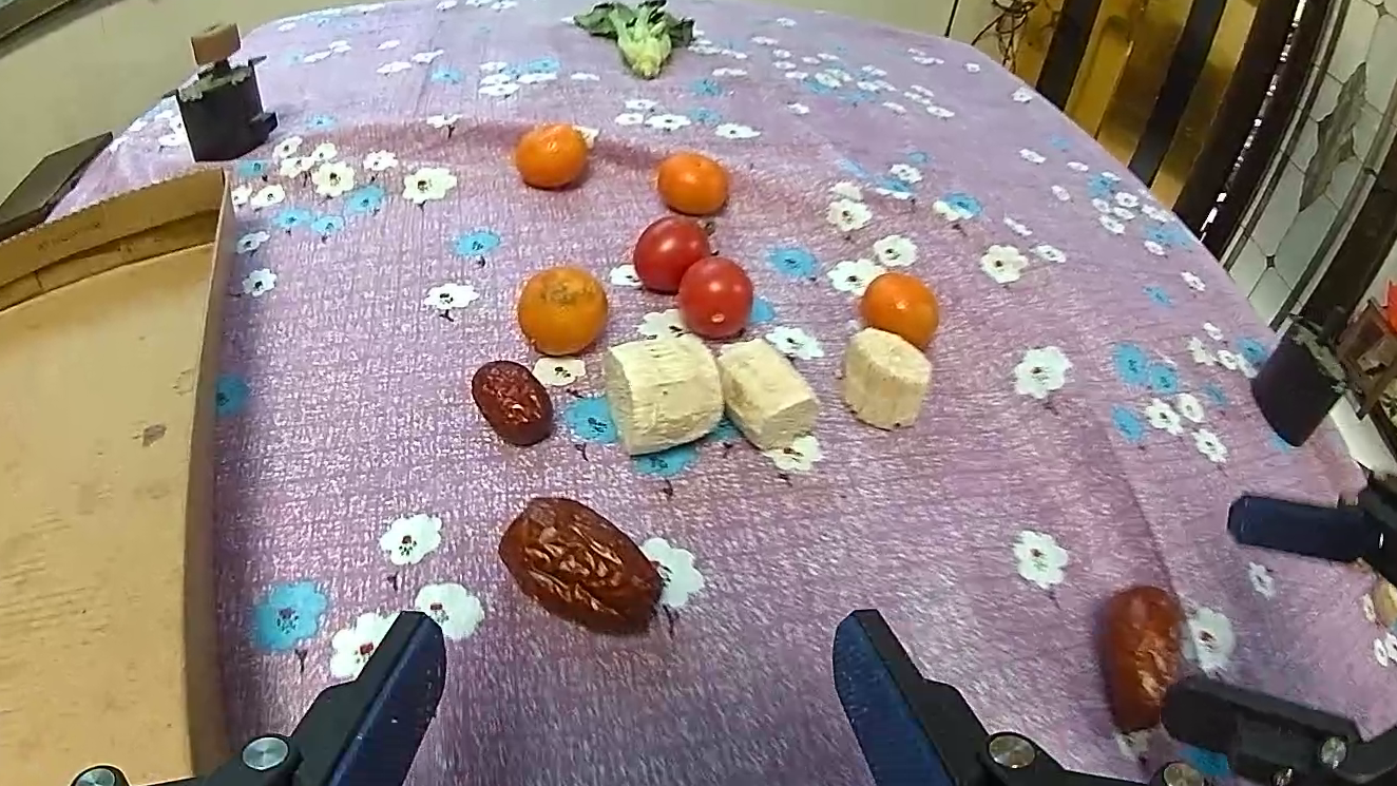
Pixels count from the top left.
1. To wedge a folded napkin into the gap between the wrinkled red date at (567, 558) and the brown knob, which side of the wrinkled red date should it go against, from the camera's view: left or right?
Left
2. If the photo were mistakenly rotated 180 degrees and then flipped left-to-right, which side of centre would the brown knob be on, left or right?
Left
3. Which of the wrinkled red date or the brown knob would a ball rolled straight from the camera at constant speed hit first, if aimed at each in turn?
The wrinkled red date
